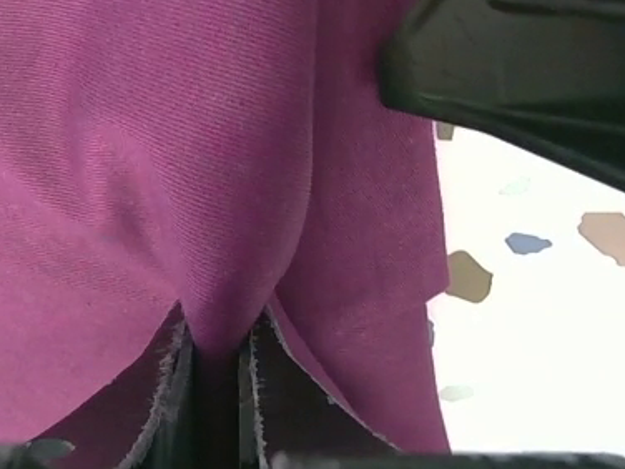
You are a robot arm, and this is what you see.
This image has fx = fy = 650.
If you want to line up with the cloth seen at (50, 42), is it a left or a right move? left
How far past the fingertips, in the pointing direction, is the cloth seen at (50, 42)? 3.2 centimeters
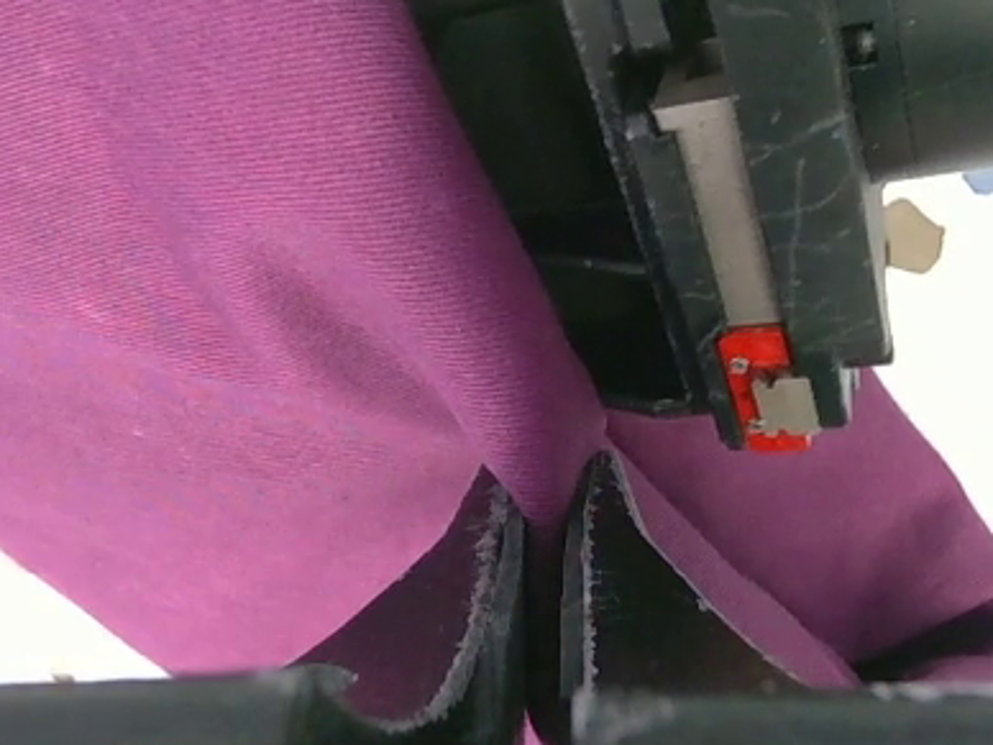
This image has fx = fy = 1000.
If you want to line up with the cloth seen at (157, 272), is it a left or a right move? left
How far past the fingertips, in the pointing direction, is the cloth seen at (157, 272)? 2.0 centimeters
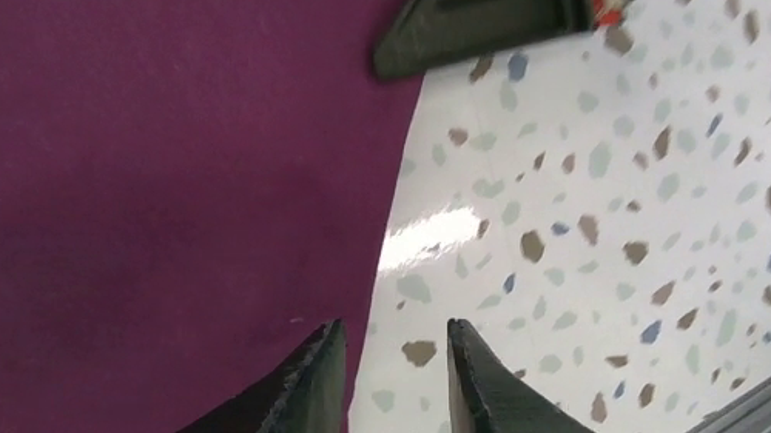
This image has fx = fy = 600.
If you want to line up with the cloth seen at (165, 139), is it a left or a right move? left
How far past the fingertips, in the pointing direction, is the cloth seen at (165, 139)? 10.4 centimeters
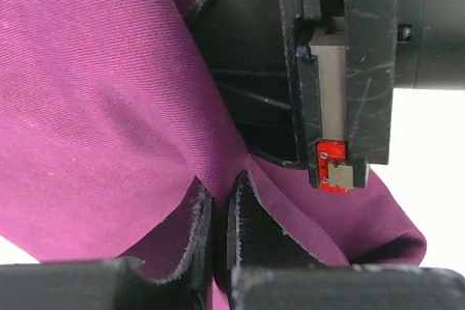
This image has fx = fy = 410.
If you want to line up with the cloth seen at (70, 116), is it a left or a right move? left
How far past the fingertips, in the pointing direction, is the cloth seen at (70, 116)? 2.2 centimeters
